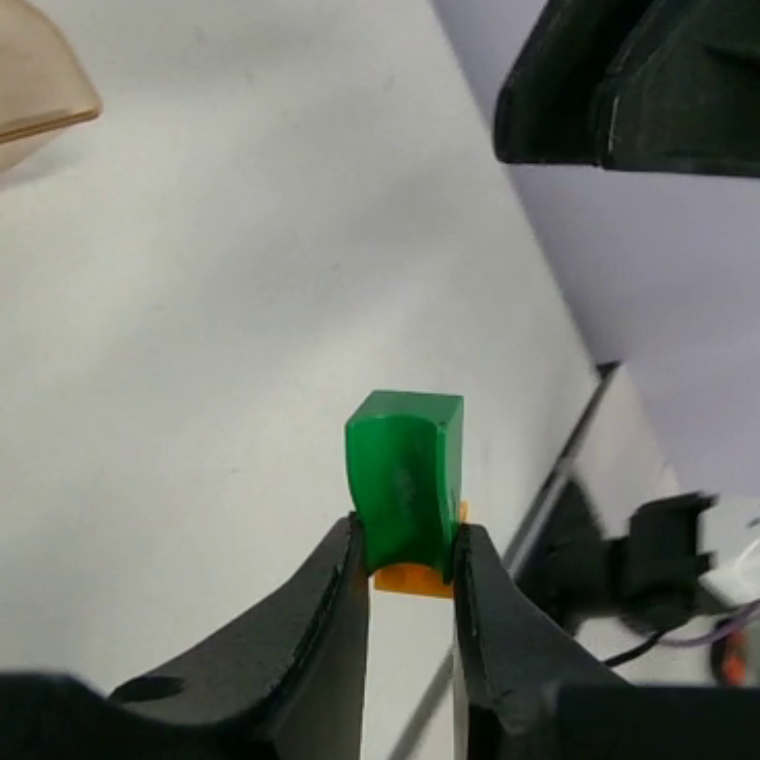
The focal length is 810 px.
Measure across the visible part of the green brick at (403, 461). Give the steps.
True size ≈ 3.1 cm
Endpoints: (401, 567), (405, 393)
Apparent size = √((405 - 401)² + (567 - 393)²) = 174 px
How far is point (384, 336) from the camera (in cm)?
54.5
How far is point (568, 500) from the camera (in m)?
0.693
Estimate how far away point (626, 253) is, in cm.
77.5
